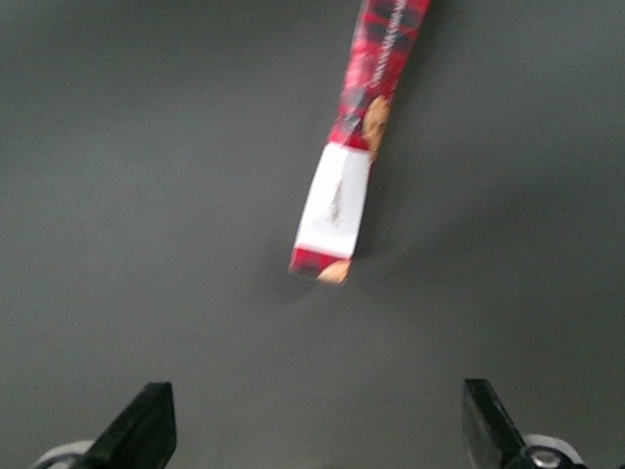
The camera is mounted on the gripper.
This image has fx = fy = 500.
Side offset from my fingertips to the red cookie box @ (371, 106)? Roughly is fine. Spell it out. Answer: Right twenty-nine millimetres
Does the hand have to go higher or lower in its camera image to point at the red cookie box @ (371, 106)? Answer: Up
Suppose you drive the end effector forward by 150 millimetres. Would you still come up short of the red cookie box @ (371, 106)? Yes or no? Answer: Yes
